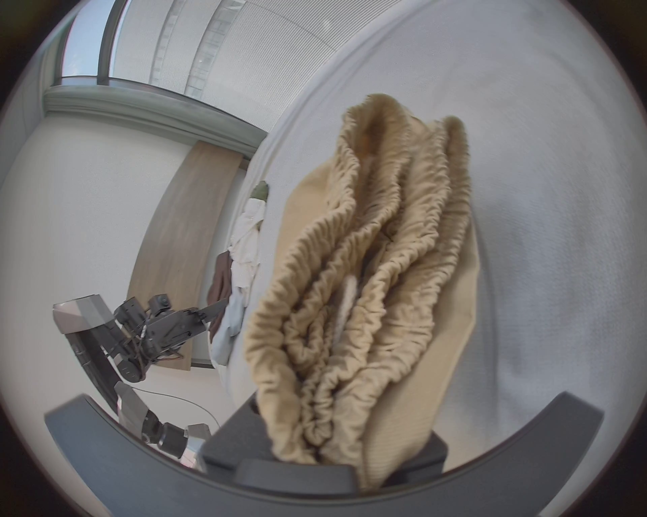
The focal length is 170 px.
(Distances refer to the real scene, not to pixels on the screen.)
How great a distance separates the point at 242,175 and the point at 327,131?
47.75 inches

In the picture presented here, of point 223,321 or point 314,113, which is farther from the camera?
point 223,321

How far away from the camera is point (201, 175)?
0.968m

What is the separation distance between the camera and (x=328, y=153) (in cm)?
24.7

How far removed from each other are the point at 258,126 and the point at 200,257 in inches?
40.98

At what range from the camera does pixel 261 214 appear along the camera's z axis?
429mm

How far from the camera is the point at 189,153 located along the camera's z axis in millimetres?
943

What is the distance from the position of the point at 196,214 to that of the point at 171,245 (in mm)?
241

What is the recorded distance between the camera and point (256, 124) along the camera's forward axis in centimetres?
107.0

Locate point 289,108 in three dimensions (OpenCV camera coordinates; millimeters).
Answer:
(-177, -804, 751)

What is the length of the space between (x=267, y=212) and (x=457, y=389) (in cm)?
45.1

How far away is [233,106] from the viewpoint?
3.027 ft

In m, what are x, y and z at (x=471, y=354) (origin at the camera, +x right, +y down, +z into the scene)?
(0.080, 0.051, 0.069)

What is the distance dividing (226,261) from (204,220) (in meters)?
0.639

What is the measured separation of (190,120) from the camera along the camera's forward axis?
80.6 cm

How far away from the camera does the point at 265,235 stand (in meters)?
0.386

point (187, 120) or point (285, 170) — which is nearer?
point (285, 170)

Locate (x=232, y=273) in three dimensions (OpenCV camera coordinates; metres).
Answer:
(-0.238, 0.039, 0.429)

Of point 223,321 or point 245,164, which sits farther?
point 245,164

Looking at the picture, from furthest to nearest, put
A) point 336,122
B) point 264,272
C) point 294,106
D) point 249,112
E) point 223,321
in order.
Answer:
point 249,112
point 294,106
point 223,321
point 264,272
point 336,122

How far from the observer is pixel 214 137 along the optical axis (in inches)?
39.08

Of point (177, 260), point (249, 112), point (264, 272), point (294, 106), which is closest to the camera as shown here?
point (264, 272)

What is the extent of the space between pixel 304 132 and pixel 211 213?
0.876 metres
